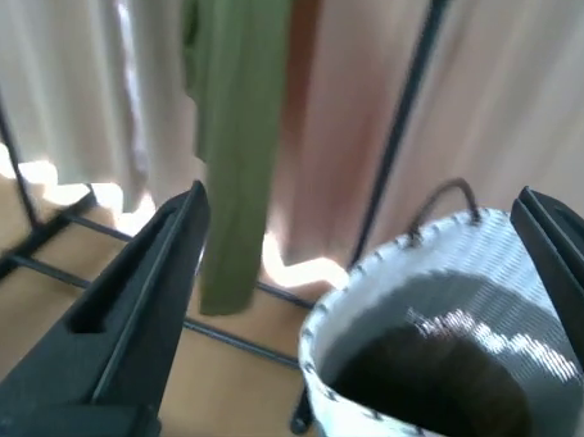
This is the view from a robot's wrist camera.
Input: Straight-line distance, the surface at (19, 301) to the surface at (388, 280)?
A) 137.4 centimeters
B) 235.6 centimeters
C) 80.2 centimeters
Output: C)
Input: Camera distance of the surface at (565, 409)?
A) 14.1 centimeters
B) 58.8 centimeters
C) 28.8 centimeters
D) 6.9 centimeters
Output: B)
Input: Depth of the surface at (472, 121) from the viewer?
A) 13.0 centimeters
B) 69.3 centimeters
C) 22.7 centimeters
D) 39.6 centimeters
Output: B)
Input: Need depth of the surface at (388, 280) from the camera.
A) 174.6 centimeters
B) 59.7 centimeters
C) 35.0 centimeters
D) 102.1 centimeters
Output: B)
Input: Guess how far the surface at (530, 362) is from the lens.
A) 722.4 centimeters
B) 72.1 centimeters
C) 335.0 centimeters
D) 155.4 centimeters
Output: B)
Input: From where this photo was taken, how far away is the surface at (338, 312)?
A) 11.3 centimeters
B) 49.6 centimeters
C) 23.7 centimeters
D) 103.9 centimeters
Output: B)
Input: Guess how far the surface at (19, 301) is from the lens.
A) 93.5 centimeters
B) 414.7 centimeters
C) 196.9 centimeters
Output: A)
